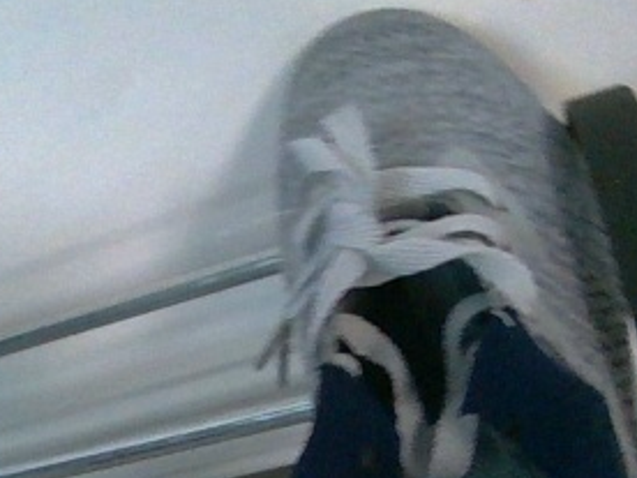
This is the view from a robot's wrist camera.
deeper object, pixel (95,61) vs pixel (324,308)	pixel (95,61)
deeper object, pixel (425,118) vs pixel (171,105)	pixel (171,105)
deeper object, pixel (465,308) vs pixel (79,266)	pixel (79,266)
